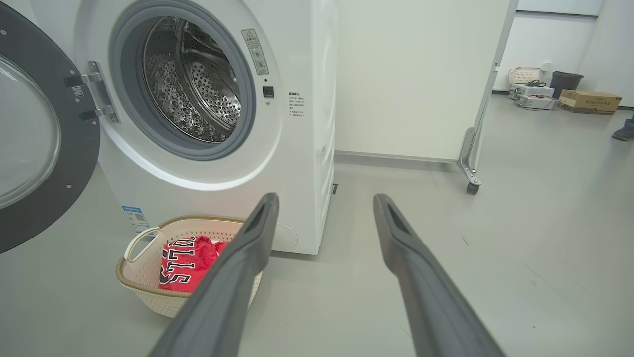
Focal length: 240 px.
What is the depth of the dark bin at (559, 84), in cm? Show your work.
True size ≈ 24.9 cm
Edge pixels: (550, 83), (576, 88)
Size in pixels = √((576 - 550)² + (88 - 83)²) = 26 px
Depth = focal length · true size / size in pixels = 240 · 24.9 / 26 = 229.8 cm
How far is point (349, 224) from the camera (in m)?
0.872
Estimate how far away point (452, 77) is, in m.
0.954
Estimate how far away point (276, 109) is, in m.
0.508
